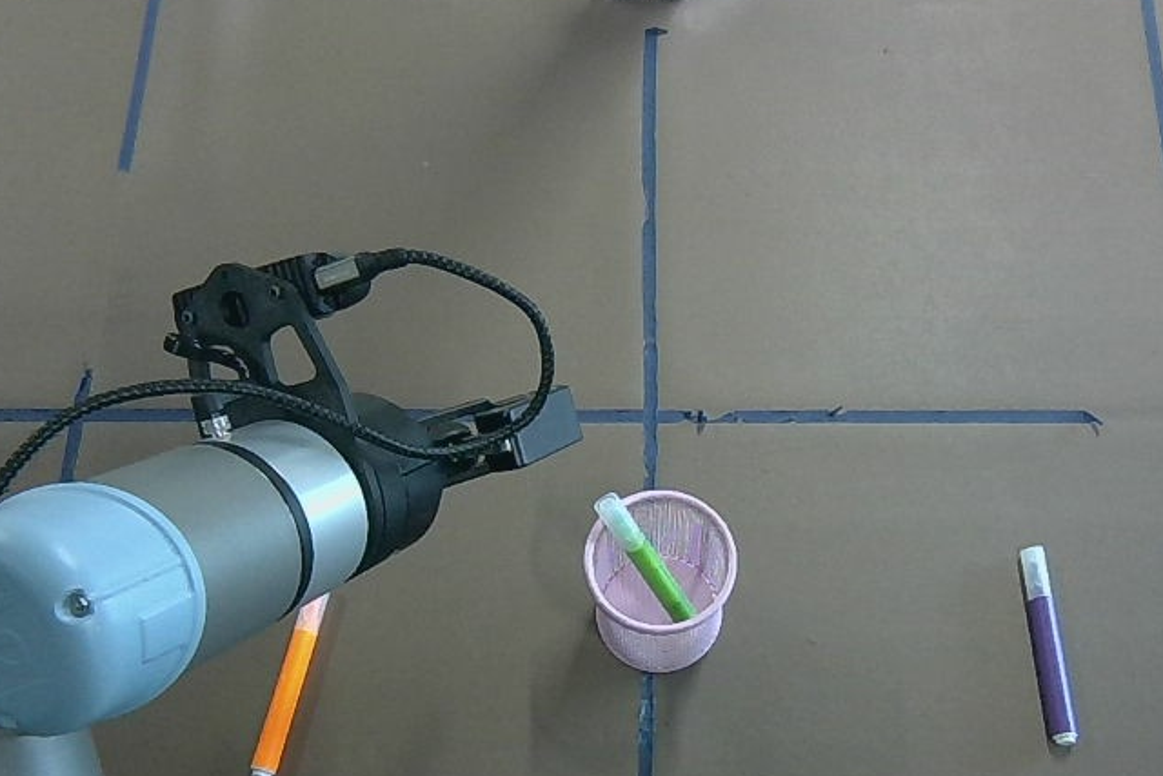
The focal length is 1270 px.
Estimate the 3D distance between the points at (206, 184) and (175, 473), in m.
0.61
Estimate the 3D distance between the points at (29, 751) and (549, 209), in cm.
61.7
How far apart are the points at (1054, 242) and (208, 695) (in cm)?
68.0
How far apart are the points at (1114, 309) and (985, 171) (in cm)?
14.8
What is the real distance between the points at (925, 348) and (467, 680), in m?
0.40
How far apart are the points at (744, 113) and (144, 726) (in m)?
0.63
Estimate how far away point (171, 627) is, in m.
0.41
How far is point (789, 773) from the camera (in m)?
0.81
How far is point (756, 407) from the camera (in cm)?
90.1
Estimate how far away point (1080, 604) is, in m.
0.85
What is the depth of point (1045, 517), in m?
0.87
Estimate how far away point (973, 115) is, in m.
0.99
